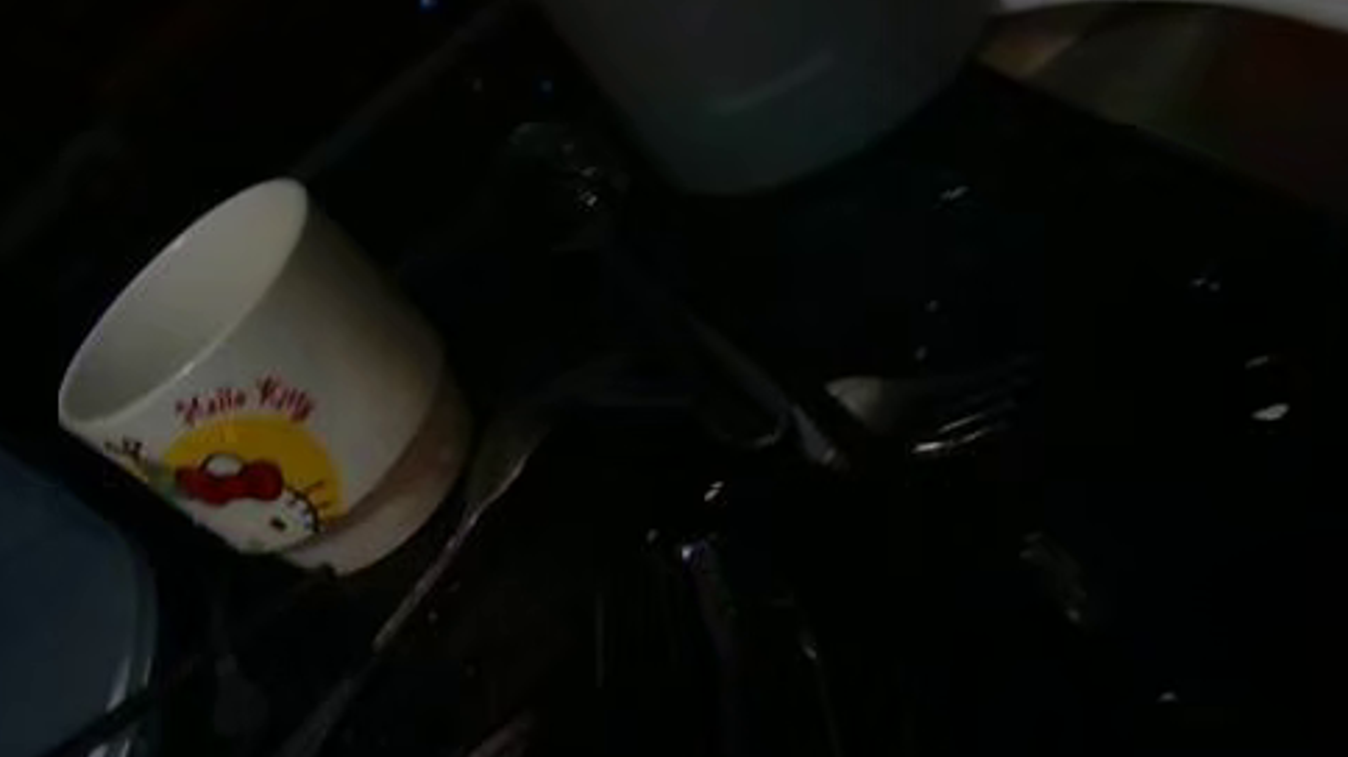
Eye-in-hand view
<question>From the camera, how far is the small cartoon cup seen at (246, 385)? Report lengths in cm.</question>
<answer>27.1 cm.</answer>
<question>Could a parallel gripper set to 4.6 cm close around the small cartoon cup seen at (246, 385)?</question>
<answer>no</answer>
